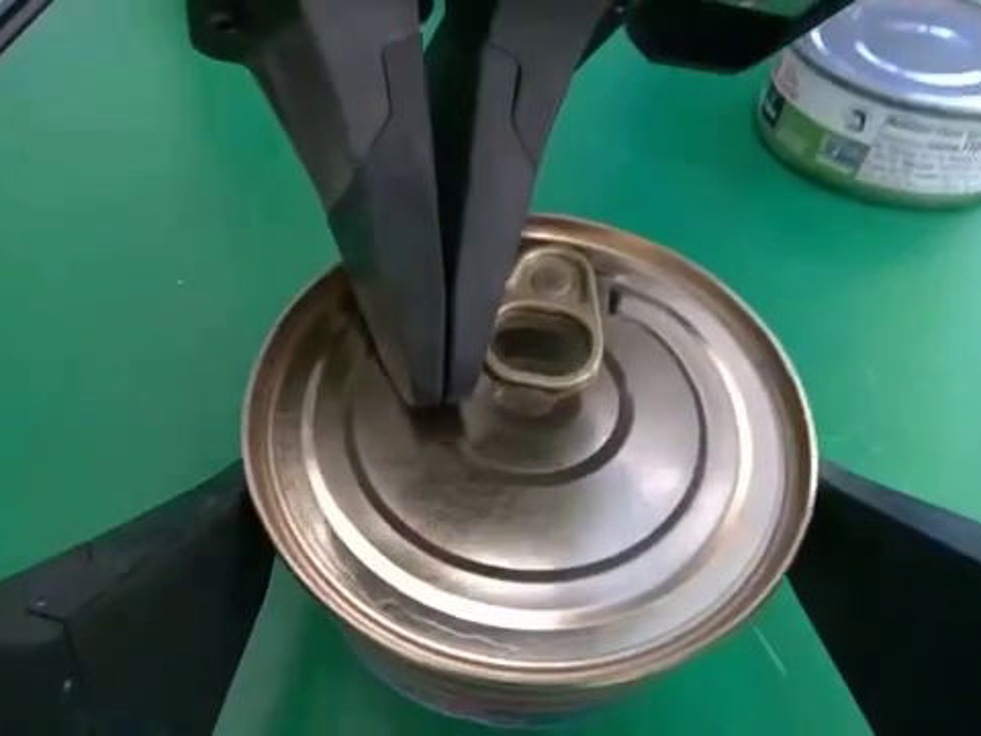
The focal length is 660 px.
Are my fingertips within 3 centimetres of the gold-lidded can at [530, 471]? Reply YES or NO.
YES
